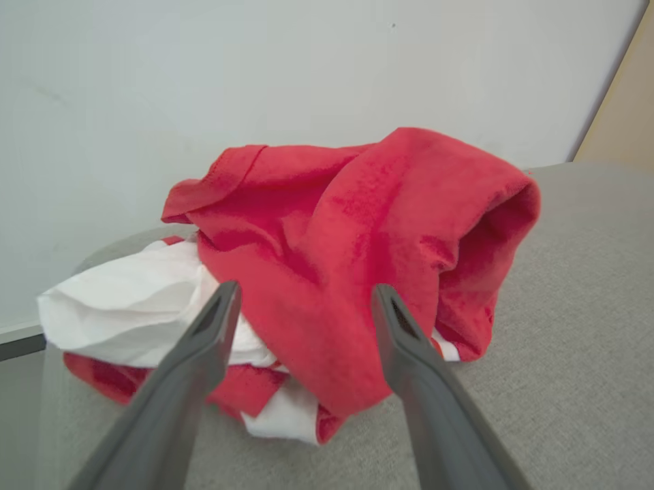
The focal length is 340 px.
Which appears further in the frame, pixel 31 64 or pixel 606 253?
pixel 31 64

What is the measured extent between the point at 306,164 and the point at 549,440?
0.193 m

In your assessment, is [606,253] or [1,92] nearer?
[606,253]

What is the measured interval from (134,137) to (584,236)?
1.916ft

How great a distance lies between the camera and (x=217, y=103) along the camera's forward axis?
52.4 cm

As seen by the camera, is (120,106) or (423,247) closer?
(423,247)

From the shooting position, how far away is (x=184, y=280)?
0.538 ft

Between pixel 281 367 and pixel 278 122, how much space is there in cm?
52.8

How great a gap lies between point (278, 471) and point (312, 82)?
1.893 ft

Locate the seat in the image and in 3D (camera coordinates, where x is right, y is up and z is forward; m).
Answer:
(624, 327), at (0.210, -0.058, 0.232)

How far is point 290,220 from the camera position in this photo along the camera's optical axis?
17.2 cm

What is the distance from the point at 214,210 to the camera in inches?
7.43

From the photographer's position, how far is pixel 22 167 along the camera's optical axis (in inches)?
17.02

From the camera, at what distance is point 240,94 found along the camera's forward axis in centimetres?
53.5

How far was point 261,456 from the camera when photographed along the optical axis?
153mm

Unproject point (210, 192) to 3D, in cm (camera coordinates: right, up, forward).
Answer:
(-6.5, 2.9, 18.1)

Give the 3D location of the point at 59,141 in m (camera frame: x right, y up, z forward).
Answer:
(-0.373, 0.146, 0.442)

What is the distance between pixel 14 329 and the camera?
521mm

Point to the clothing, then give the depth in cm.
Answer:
[352,258], 13.9 cm
